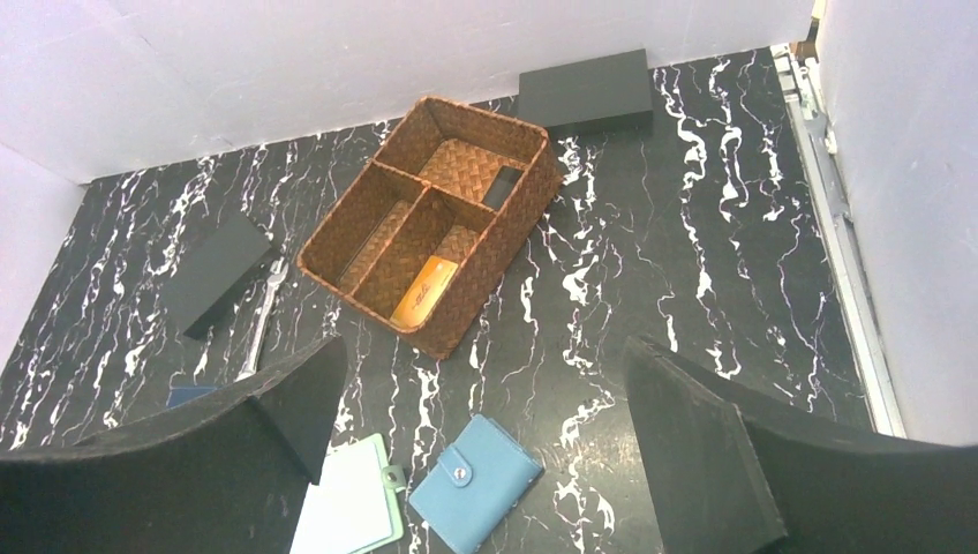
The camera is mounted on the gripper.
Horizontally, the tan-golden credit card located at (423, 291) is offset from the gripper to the left.
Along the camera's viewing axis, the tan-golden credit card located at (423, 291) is 56.9cm out.
